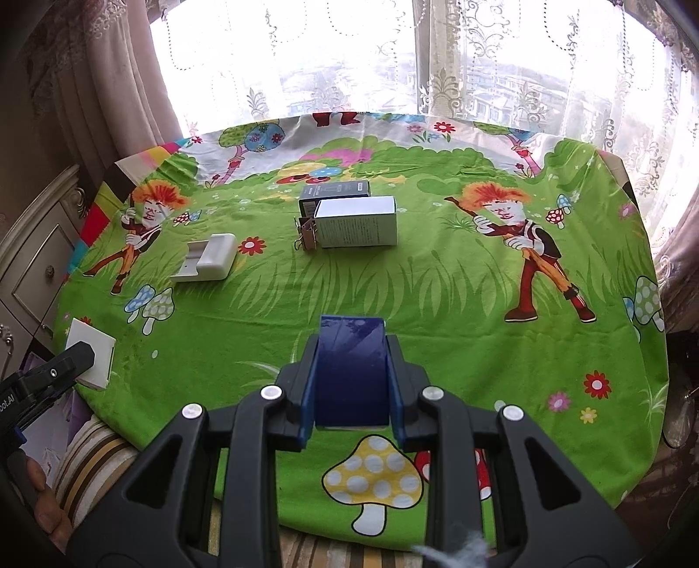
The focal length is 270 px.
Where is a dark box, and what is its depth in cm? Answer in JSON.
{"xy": [358, 188], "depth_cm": 30.5}
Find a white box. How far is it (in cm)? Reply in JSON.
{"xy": [345, 221], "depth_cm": 26.8}
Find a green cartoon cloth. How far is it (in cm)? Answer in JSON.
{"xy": [515, 285], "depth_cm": 23.2}
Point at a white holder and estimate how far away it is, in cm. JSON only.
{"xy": [207, 259], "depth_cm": 26.5}
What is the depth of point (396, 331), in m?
0.216
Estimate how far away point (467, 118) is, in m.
0.473
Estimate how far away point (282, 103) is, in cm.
52.5
